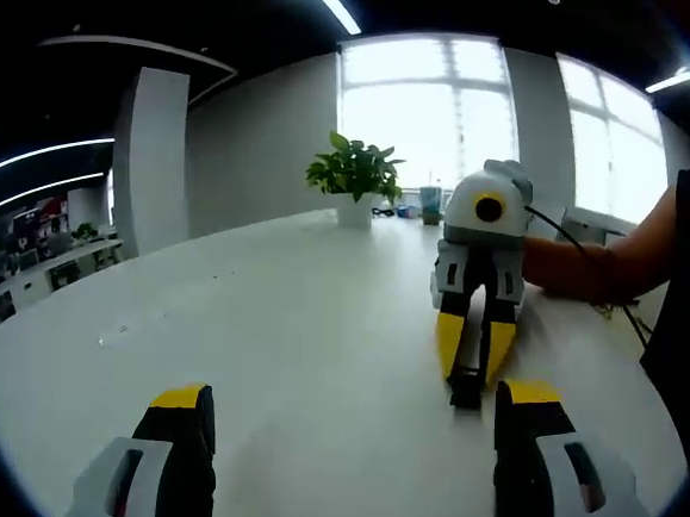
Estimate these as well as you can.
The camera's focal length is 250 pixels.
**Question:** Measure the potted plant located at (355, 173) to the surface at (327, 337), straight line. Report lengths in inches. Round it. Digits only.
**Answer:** 29

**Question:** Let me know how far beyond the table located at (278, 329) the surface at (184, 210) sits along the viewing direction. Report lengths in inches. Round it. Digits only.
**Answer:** 83

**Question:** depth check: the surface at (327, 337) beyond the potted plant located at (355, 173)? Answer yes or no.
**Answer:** No

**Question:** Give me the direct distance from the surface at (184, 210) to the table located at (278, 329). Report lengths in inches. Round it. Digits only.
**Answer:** 110

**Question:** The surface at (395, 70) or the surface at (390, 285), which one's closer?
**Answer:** surface at (390, 285)

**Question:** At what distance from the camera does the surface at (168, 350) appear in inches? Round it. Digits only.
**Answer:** 8

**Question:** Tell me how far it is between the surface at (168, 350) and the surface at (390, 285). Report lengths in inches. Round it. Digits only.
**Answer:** 12

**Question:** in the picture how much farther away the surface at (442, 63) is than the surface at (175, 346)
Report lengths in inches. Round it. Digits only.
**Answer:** 62

